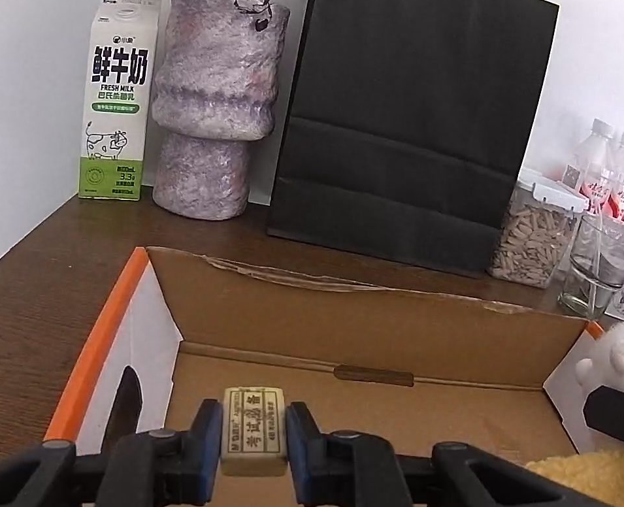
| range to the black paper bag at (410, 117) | 48.3 centimetres |
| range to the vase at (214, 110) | 46.1 centimetres |
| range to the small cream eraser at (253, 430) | 12.5 centimetres |
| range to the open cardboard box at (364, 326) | 31.4 centimetres |
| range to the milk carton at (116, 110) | 48.2 centimetres |
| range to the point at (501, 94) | 46.8 centimetres |
